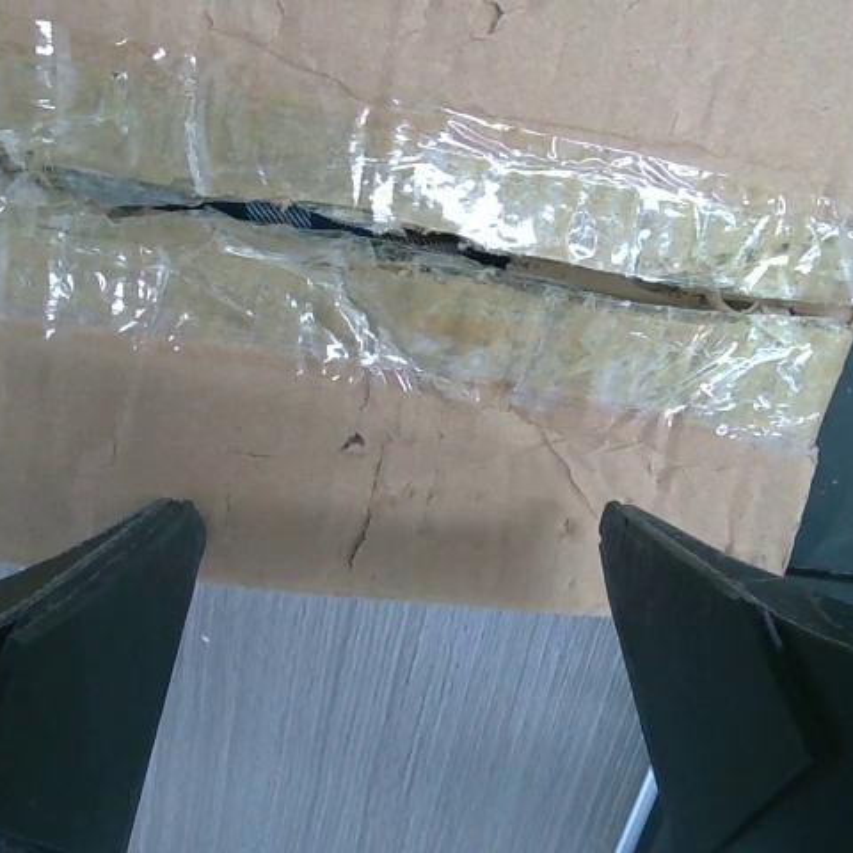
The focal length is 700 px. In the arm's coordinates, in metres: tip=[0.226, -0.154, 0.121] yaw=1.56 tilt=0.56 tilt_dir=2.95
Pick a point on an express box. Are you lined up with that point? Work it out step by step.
Express box: at (555, 107)
Where the gripper would land: (395, 504)
Error right in the picture ≈ 0.031 m
Error up in the picture ≈ 0.081 m
Picture right, in the arm's axes = (cos(yaw), sin(yaw)) = (cos(1.56), sin(1.56)) = (0.011, 1.000)
Picture up, in the arm's axes = (-sin(yaw), cos(yaw)) = (-1.000, 0.011)
Move = error right · picture right + error up · picture up = 0.031 · (0.011, 1.000) + 0.081 · (-1.000, 0.011) = (-0.081, 0.032) m
Target = tip + move = (0.226, -0.154) + (-0.081, 0.032) = (0.145, -0.122) m
Distance to move = √((-0.081)² + 0.032²) = 0.087 m
Lined up (within 0.02 m)? 0.087 ≥ 0.02, so no
